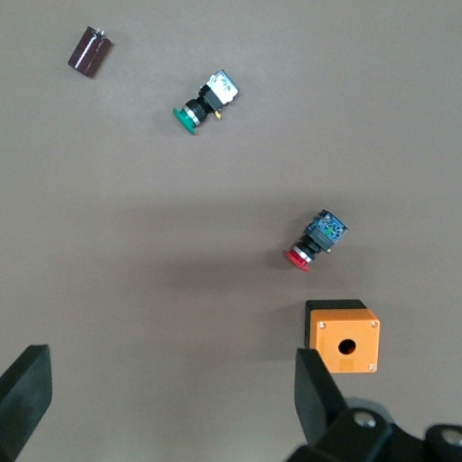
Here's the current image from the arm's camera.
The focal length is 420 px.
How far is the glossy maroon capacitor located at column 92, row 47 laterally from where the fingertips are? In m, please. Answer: Left 0.117 m.
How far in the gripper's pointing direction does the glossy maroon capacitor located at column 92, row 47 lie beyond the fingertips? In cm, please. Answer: 35.0 cm.
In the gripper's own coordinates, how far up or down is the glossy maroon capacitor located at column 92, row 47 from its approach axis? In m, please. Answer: Up 0.205 m.
